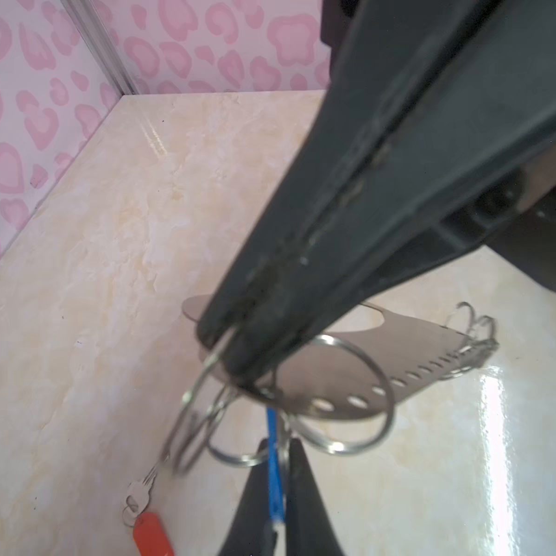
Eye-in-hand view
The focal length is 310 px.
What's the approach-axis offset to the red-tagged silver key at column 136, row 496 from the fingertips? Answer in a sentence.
For the fingertips to be even with the red-tagged silver key at column 136, row 496, the arm must advance 10.7 centimetres.

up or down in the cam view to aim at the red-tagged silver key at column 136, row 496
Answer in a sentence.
To point right at the red-tagged silver key at column 136, row 496, the image-frame shift for the gripper is down.

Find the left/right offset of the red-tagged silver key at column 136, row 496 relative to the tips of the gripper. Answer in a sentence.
The off-center distance of the red-tagged silver key at column 136, row 496 from the gripper centerline is 12.4 centimetres to the left.

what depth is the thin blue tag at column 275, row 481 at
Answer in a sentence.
Looking through the camera, the thin blue tag at column 275, row 481 is about 7.6 centimetres away.

